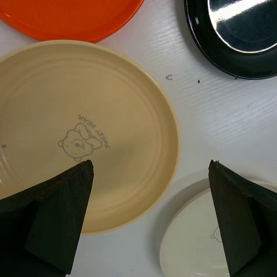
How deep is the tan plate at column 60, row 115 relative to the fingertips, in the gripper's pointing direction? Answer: approx. 3.2 inches
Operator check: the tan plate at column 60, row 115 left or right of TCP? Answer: left
